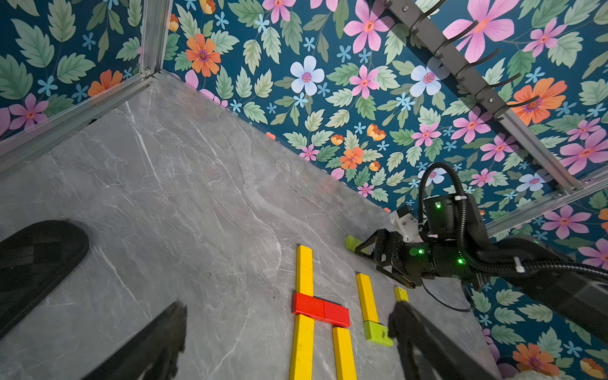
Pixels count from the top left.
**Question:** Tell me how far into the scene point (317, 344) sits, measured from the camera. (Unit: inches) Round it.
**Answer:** 14

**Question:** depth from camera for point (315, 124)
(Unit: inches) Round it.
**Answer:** 23

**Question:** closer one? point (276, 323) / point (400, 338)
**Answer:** point (400, 338)

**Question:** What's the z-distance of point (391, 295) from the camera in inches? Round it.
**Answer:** 20

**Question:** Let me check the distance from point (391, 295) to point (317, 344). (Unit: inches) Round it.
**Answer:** 10

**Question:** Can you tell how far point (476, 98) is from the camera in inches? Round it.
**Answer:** 19

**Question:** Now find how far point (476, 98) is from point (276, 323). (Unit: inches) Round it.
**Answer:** 24

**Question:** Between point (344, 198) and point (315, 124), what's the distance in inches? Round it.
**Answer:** 9

